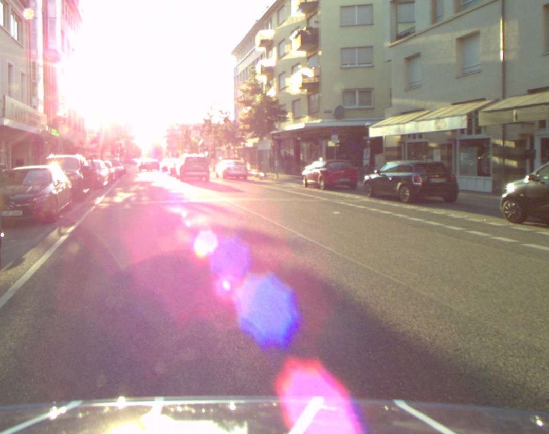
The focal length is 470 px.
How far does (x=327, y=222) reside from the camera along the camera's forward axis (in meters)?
12.2

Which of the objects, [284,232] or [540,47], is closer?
[284,232]

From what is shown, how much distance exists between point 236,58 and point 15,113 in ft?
169

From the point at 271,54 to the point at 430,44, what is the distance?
2744 centimetres

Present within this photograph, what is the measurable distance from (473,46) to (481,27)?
1085mm

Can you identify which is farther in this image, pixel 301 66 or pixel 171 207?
pixel 301 66

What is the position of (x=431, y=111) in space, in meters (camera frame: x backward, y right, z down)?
(-23.78, 6.85, -5.00)

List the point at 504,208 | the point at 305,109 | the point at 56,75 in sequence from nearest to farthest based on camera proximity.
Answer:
the point at 504,208
the point at 56,75
the point at 305,109

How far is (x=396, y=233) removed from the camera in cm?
1105

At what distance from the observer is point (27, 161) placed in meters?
23.7

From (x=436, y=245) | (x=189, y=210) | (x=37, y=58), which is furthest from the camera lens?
(x=37, y=58)

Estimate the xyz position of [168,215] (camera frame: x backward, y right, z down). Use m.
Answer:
(-12.86, -3.06, -0.02)

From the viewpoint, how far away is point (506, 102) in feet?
64.1

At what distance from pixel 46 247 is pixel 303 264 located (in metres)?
4.84

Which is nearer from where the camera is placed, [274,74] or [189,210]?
[189,210]

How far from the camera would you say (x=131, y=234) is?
982 centimetres

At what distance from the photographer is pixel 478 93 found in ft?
67.9

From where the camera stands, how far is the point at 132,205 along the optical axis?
610 inches

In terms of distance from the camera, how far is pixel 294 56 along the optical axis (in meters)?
41.4

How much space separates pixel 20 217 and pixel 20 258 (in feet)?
9.86

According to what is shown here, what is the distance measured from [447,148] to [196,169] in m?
13.2

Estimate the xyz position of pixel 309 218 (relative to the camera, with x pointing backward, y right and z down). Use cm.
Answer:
(-1283, 73, 1)

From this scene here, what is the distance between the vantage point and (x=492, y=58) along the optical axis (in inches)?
783
